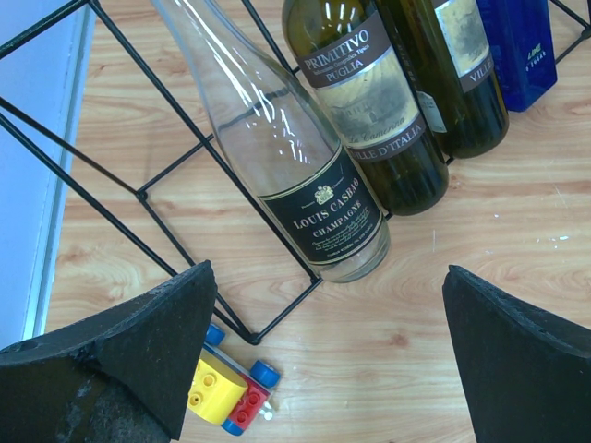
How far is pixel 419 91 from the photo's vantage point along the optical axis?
346 mm

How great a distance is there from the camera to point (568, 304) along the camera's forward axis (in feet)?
1.184

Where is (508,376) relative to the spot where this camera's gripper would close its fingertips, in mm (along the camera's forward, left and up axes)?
(-58, -39, -19)

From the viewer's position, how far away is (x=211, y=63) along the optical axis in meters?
0.257

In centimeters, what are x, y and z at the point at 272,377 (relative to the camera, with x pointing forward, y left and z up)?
(35.4, 1.9, -13.8)

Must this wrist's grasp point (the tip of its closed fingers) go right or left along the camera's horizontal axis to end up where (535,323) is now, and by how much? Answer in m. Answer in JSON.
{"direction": "right", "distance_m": 0.043}

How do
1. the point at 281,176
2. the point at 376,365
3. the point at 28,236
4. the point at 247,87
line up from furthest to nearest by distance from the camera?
the point at 28,236, the point at 376,365, the point at 281,176, the point at 247,87

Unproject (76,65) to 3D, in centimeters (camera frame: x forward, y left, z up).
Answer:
(53.9, 28.1, 20.2)

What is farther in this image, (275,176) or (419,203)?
(419,203)

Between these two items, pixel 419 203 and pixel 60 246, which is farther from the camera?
pixel 60 246

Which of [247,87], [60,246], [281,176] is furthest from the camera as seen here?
[60,246]

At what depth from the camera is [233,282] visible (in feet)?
1.322

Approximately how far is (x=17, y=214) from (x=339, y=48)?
15.53 inches

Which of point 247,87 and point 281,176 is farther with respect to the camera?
point 281,176

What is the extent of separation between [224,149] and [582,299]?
14.13 inches

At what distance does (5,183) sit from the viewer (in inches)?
17.44

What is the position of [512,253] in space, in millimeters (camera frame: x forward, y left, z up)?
(380, -217, -32)

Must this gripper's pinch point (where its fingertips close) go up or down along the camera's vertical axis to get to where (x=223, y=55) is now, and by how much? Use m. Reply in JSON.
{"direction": "up", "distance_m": 0.123}

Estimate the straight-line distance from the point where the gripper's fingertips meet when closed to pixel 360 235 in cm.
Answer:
17.4

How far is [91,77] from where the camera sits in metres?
0.487

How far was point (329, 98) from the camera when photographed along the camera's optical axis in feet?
0.987

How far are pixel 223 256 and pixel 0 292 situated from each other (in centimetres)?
23.3

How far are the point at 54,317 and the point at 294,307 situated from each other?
239mm

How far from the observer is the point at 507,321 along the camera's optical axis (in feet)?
0.299

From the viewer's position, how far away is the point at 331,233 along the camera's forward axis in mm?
309

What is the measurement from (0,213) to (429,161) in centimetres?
43.3

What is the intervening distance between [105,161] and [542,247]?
47.0 centimetres
